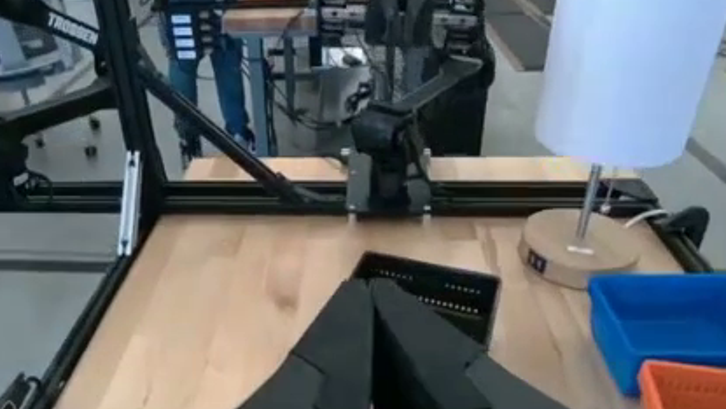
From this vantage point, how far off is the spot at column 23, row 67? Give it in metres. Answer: 2.602
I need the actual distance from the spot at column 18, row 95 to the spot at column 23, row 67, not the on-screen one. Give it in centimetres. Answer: 15.6
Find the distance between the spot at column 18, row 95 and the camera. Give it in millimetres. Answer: 2670
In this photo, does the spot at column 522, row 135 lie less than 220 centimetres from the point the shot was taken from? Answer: No.
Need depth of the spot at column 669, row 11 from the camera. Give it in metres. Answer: 0.553
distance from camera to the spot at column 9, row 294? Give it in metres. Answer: 1.950
